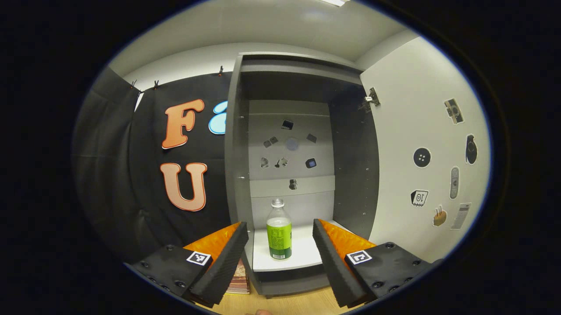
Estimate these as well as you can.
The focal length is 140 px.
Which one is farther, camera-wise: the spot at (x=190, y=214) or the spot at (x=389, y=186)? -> the spot at (x=190, y=214)
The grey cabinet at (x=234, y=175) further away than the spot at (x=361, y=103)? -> no
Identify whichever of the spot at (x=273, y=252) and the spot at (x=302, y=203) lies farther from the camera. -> the spot at (x=302, y=203)
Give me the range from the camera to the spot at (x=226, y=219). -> approximately 654 mm
